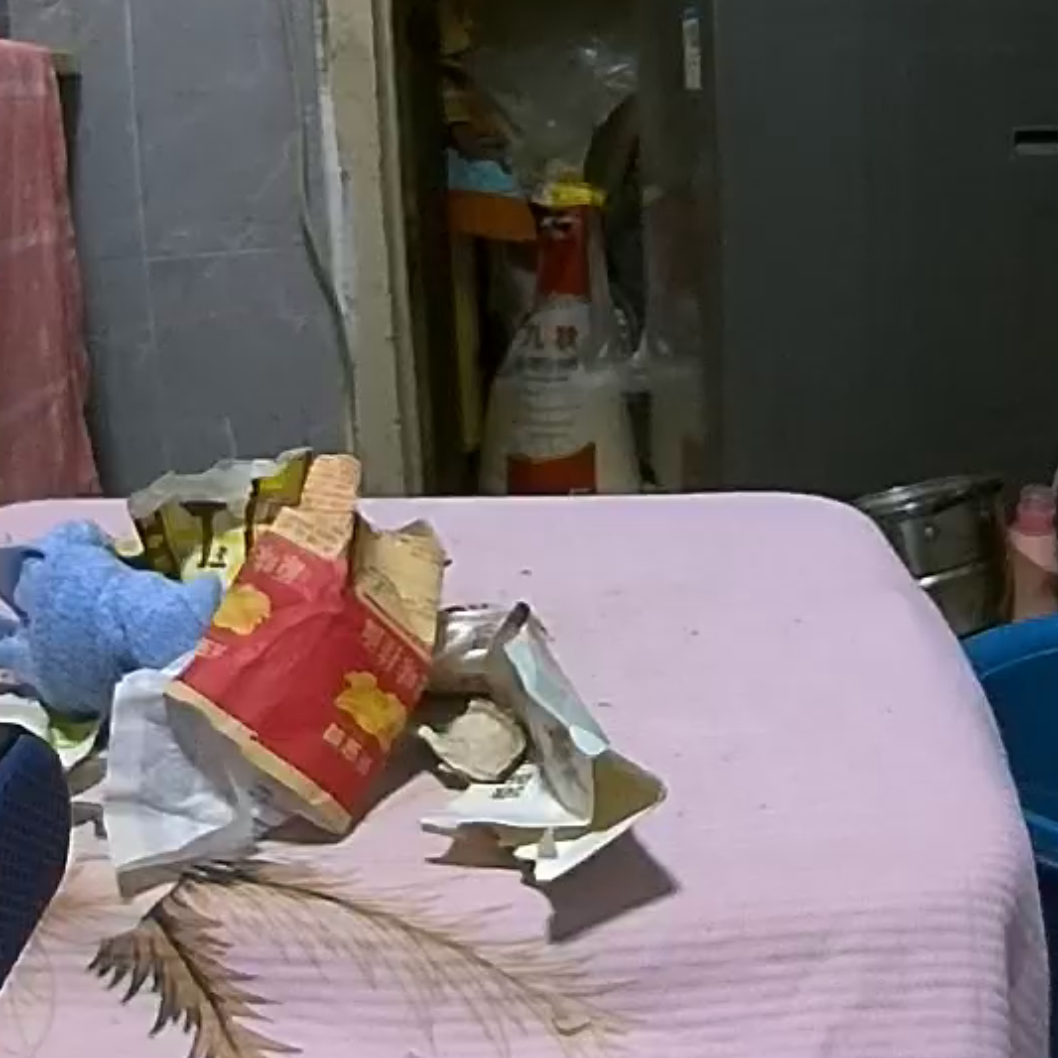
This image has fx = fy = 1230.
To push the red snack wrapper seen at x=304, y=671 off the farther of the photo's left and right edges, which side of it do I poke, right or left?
left

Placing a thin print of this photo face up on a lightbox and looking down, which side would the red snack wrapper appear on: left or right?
left

